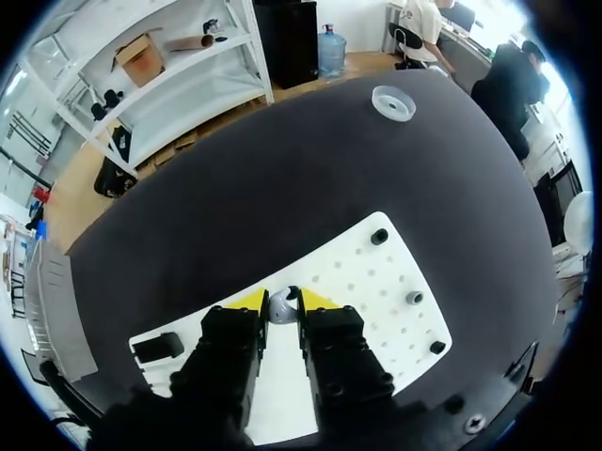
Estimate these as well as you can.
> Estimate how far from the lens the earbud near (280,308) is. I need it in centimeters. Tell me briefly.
The earbud near (280,308) is at a depth of 10.7 centimetres.
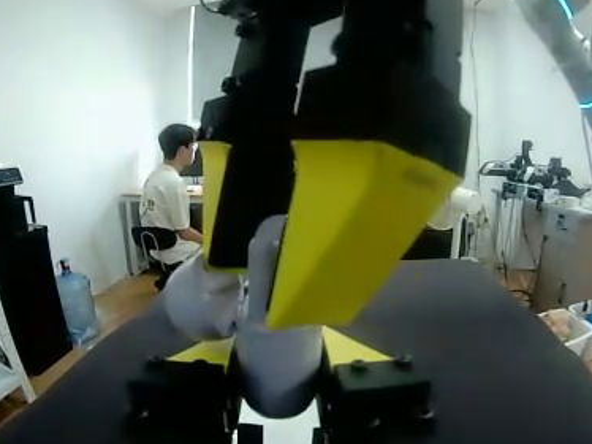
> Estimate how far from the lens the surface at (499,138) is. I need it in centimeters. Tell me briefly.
The surface at (499,138) is at a depth of 257.6 centimetres.
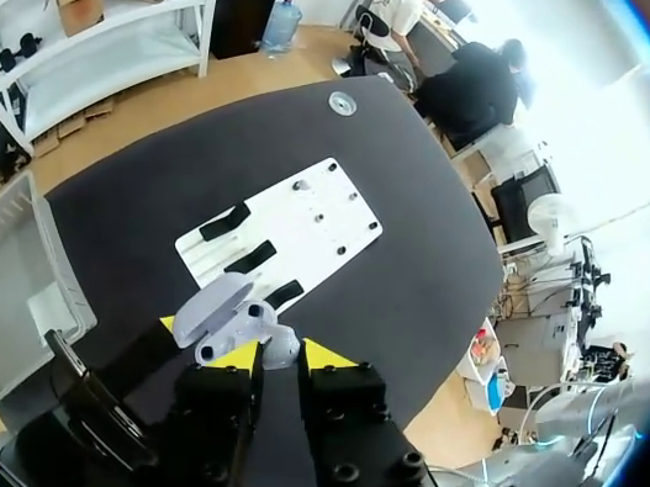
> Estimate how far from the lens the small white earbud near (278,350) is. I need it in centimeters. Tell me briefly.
The small white earbud near (278,350) is at a depth of 10.8 centimetres.
